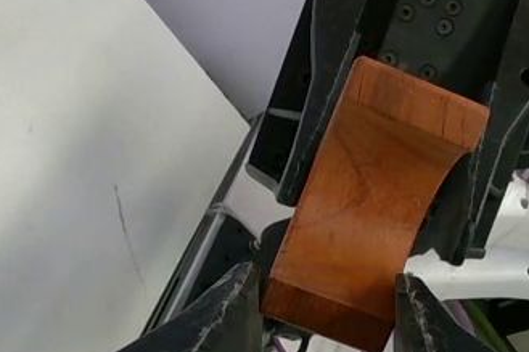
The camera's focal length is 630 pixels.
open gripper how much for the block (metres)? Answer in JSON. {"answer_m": 0.028}
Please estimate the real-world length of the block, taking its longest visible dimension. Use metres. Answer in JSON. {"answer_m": 0.061}
